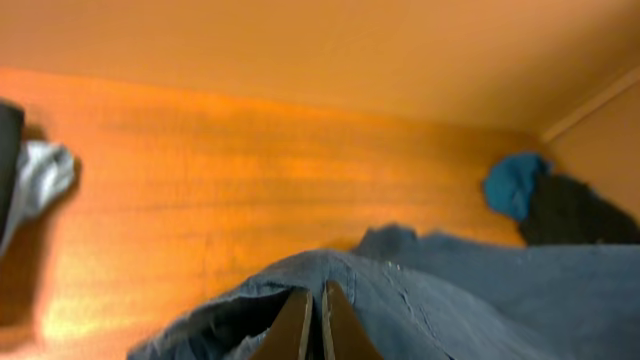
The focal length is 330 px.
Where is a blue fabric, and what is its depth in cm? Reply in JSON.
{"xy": [510, 181], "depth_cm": 72.0}
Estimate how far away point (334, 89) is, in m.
0.627
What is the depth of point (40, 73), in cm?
47.3
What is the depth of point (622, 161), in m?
0.808
